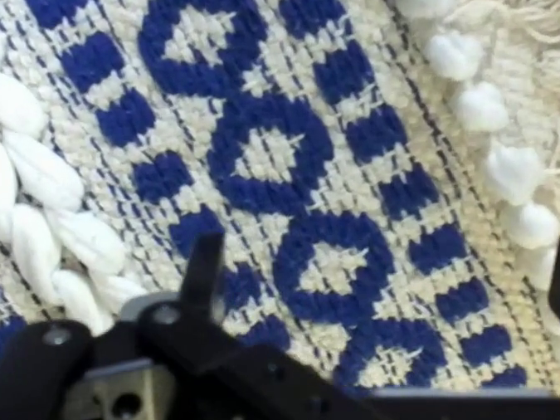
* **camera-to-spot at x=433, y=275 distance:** 20.3cm
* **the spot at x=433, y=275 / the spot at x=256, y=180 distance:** 6.6cm
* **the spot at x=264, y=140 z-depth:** 19.2cm
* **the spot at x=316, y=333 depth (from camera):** 20.5cm
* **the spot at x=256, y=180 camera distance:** 19.4cm
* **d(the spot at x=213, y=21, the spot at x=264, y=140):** 4.0cm
